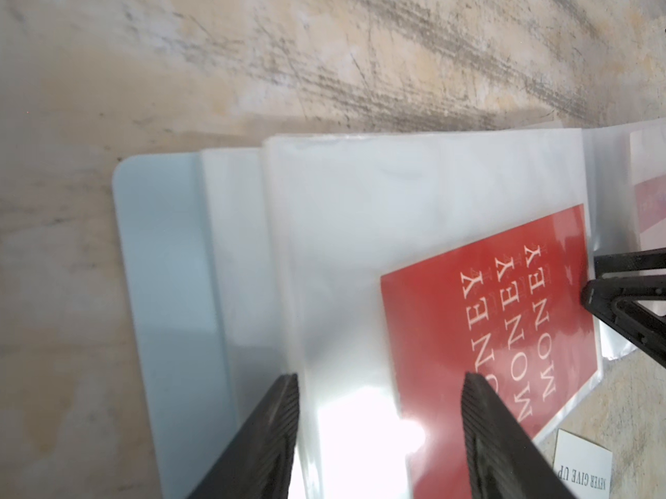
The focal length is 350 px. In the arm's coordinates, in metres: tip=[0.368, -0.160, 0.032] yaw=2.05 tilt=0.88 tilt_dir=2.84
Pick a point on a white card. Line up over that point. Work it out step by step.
White card: pixel (584, 460)
Going straight down, the gripper lands at: (359, 384)
Offset right in the image ~ 0.183 m
Offset up in the image ~ -0.091 m
Image right, in the arm's axes = (cos(yaw), sin(yaw)) = (cos(2.05), sin(2.05)) = (-0.461, 0.887)
Image up, in the arm's axes = (-sin(yaw), cos(yaw)) = (-0.887, -0.461)
Move = offset right * image right + offset up * image up = 0.183 * (-0.461, 0.887) + (-0.091) * (-0.887, -0.461) = (-0.004, 0.204) m
Target = tip + move = (0.368, -0.160) + (-0.004, 0.204) = (0.364, 0.044) m
Length of the move = sqrt((-0.004)**2 + 0.204**2) = 0.204 m
Lined up already (within 0.02 m)? 0.204 >= 0.02, so no
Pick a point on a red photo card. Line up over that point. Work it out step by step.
Red photo card: pixel (483, 309)
Going straight down, the gripper lands at: (359, 384)
Offset right in the image ~ 0.056 m
Offset up in the image ~ 0.014 m
Image right, in the arm's axes = (cos(yaw), sin(yaw)) = (cos(2.05), sin(2.05)) = (-0.461, 0.887)
Image up, in the arm's axes = (-sin(yaw), cos(yaw)) = (-0.887, -0.461)
Move = offset right * image right + offset up * image up = 0.056 * (-0.461, 0.887) + 0.014 * (-0.887, -0.461) = (-0.038, 0.043) m
Target = tip + move = (0.368, -0.160) + (-0.038, 0.043) = (0.330, -0.117) m
Length of the move = sqrt((-0.038)**2 + 0.043**2) = 0.057 m
Lined up already (within 0.02 m)? 0.057 >= 0.02, so no
